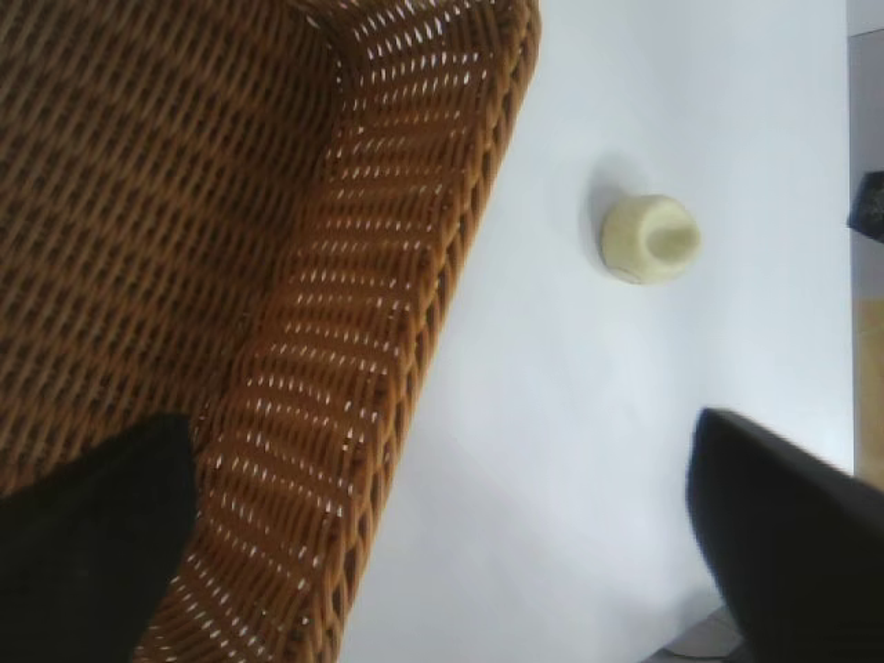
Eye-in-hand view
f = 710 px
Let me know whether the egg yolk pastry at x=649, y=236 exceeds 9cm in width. Nope
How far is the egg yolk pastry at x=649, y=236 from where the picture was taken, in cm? About 41.7cm from the camera.
